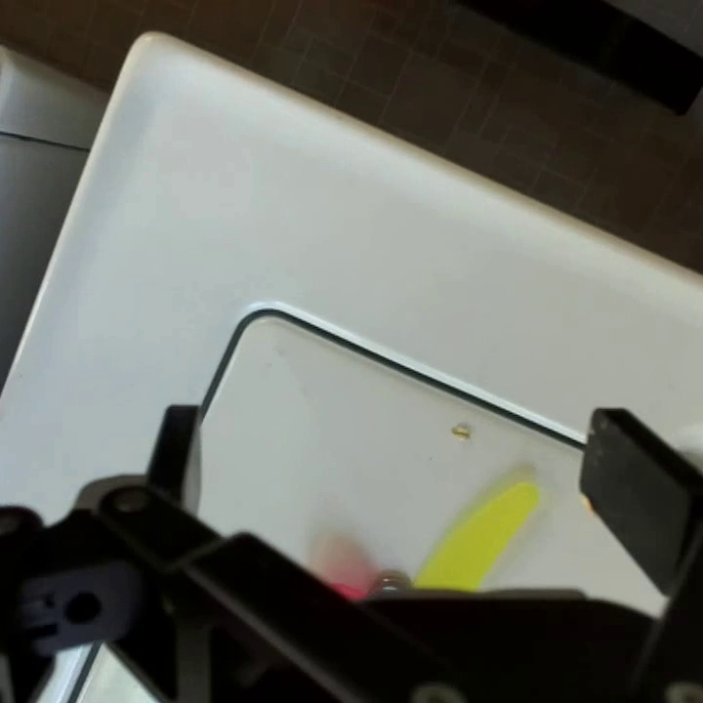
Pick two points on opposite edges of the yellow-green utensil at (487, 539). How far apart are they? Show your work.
Actual size ≈ 2.4 cm
Edge pixels: (458, 518), (503, 551)
Size in the image = √((503 - 458)² + (551 - 518)²) = 56 px
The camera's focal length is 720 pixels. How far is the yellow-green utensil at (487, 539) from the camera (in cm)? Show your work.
Distance from the camera = focal length · actual size / size in the image = 720 · 2.4 / 56 = 30.9 cm
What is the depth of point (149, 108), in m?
0.279
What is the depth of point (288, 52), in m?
1.150
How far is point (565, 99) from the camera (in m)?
1.114
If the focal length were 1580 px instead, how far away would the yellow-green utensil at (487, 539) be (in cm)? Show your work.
Distance from the camera = focal length · actual size / size in the image = 1580 · 2.4 / 56 = 67.7 cm
